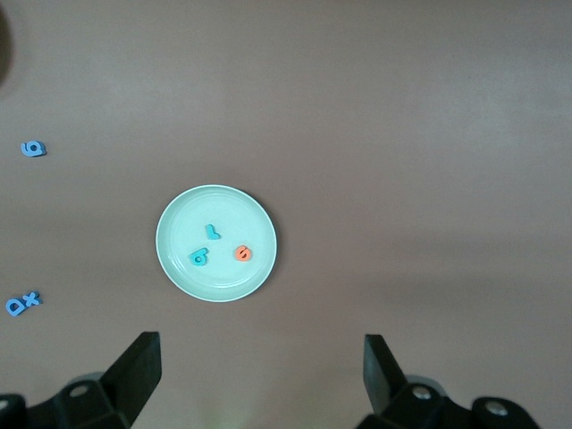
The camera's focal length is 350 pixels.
Q1. quick q: pixel x=273, y=362 under 40 cm from the cam?
A1. No.

Q2. If you stretched a string from pixel x=273, y=362 straight to pixel x=449, y=53, how long would it be? A rough figure will do. Reply in plain English.
A2. Somewhere around 59 cm.

Q3. For this image, determine the depth of pixel x=449, y=53. A rough figure will do. Reply in plain English.
A3. About 52 cm.

Q4. distance from pixel x=139, y=285 to pixel x=118, y=95? A rough figure will do. Reply in plain English.
A4. Best guess: 32 cm.

Q5. Compute the depth of pixel x=371, y=281 in camera coordinates. A rough figure will do. Reply in plain English.
A5. It's about 59 cm away.

Q6. Please tell me the depth of pixel x=139, y=285 as seen from the camera. A rough figure will do. Reply in plain English.
A6. Pixel x=139, y=285 sits about 61 cm away.

Q7. Tell me the distance from the viewpoint to pixel x=204, y=197. A rough figure will do. Reply in plain English.
A7. The depth is 57 cm.

Q8. Length of the straight line joining pixel x=204, y=197 and pixel x=371, y=281? A rough figure will do. Reply in plain English.
A8. Somewhere around 31 cm.

